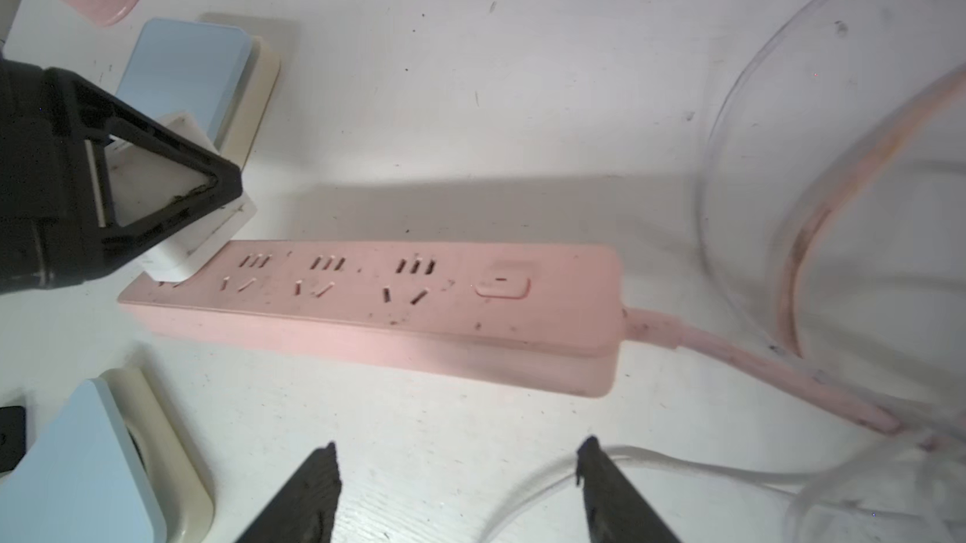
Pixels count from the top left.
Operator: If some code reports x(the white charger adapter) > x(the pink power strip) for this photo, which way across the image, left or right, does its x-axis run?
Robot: left
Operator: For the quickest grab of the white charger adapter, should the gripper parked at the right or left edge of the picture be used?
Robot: left
